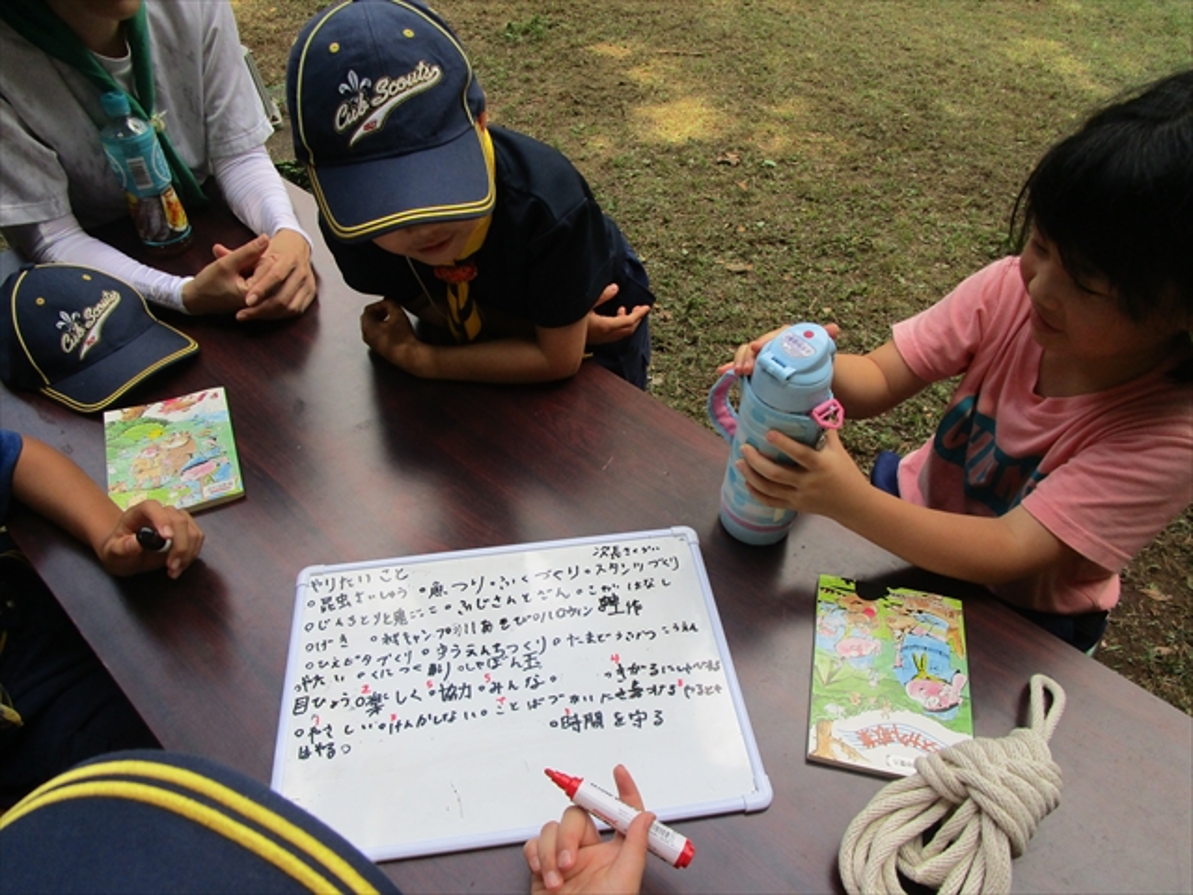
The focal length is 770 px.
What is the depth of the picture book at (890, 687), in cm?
81.2
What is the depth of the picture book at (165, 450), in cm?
108.1
